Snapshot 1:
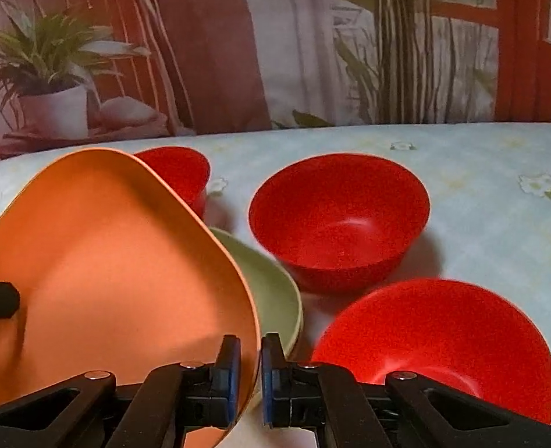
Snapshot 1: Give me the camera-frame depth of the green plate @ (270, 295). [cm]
26.5
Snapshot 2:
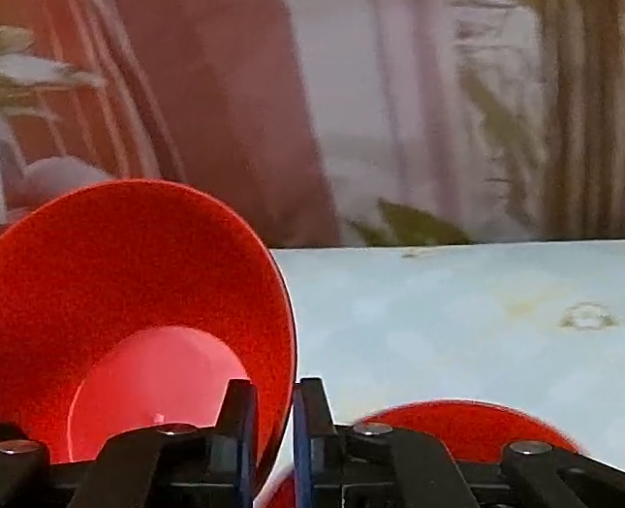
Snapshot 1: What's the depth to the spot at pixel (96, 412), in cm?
7.4
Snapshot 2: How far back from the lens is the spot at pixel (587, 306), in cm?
34.1
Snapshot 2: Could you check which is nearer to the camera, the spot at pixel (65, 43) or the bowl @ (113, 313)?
bowl @ (113, 313)
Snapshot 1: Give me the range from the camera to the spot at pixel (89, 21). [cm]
50.1
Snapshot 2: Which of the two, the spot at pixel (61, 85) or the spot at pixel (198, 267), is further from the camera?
spot at pixel (61, 85)
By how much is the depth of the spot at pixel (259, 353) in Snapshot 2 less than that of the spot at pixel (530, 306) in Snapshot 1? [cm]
6.9
